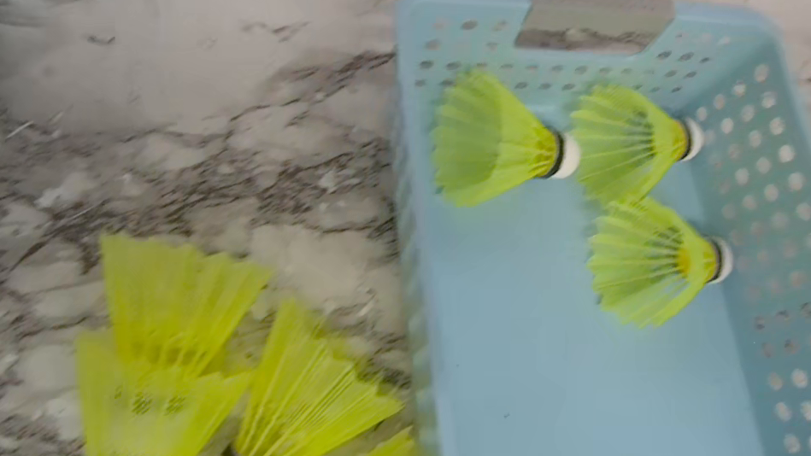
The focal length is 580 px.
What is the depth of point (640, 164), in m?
0.314
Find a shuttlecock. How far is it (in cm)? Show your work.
Location: (653, 264)
Edges: (618, 319), (680, 218)
Apparent size = sqrt((680 - 618)**2 + (319 - 218)**2) = 119 px
Physical size ~ 6.1 cm
Depth = focal length * physical size / apparent size = 580 * 6.1 / 119 = 29.7 cm
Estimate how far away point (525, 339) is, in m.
0.299
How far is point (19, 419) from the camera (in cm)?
23.0
